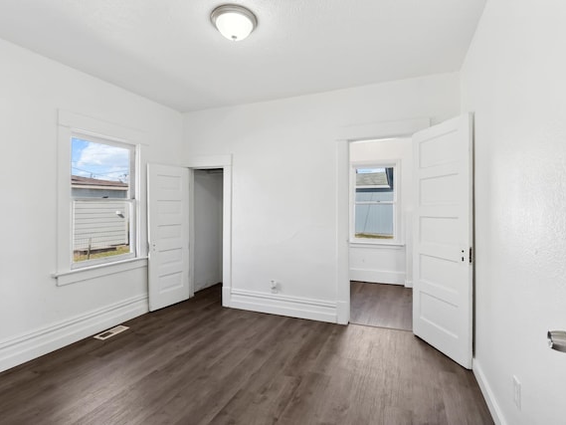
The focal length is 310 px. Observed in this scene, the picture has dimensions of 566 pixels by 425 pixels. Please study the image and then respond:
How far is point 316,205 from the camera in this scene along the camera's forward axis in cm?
382

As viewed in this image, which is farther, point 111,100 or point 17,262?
point 111,100

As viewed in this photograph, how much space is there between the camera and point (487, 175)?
2.17m

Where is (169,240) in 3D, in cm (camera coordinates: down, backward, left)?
(39, -429, 158)

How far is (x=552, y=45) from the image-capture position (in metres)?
1.20

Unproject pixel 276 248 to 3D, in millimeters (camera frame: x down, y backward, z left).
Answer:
(473, -4055, 92)

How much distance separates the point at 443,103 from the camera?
10.7 feet

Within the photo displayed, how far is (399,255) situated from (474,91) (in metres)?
3.50

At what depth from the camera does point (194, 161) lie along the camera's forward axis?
4.56m

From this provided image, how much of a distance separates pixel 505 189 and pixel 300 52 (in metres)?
2.04

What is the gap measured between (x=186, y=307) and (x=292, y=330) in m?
1.67

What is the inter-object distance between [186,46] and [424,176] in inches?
101

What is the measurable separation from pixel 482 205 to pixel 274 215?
7.87 ft

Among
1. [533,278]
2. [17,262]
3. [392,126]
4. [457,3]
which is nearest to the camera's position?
[533,278]

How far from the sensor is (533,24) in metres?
1.39

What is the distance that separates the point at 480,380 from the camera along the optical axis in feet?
7.57

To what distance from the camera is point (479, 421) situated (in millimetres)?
1954

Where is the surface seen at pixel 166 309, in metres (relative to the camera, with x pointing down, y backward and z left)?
(1.31, -4.18, 1.58)

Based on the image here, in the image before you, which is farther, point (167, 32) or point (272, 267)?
point (272, 267)

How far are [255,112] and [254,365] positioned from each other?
10.1ft

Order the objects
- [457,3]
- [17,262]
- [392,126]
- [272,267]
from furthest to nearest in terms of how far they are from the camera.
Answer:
1. [272,267]
2. [392,126]
3. [17,262]
4. [457,3]

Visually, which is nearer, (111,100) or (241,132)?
(111,100)

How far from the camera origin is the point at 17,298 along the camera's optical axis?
8.91 ft
